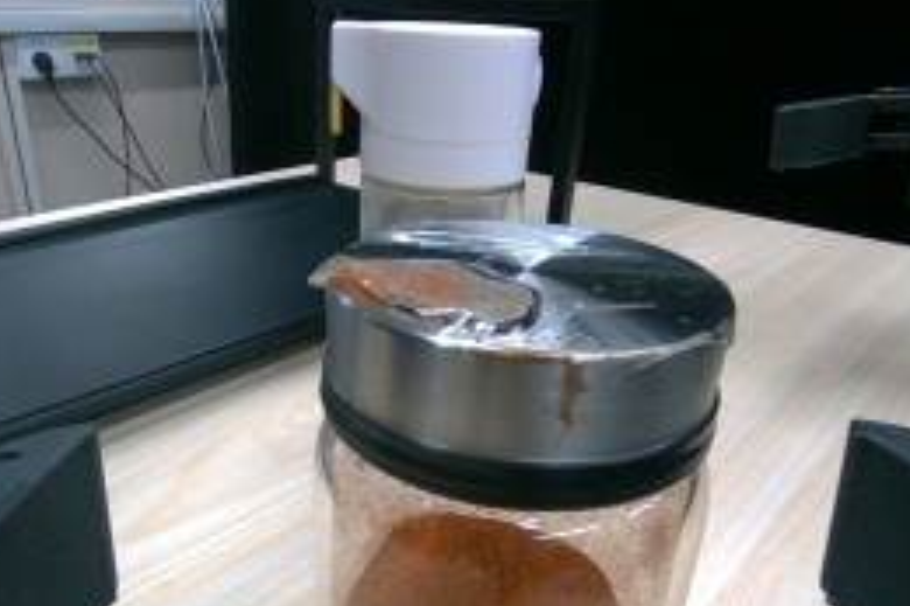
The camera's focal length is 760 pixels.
Tell me how wide the white cap near (439, 78) is. I need it in mm.
57
Please tell me the depth of the white cap near (439, 78) as seen from the camera. I need it in mm.
229
